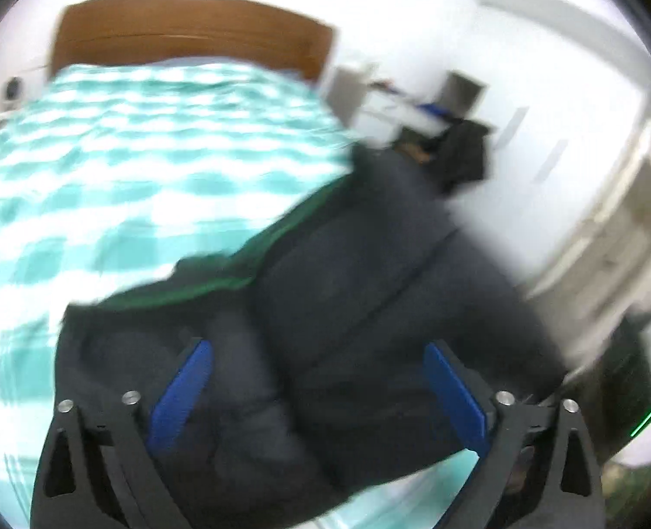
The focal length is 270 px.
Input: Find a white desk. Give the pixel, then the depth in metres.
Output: (397,110), 1.6 m
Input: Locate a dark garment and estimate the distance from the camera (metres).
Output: (466,153), 1.7 m
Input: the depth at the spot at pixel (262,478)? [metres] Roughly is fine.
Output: 0.2 m.
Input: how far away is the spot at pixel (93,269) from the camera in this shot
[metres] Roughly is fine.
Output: 0.3 m.
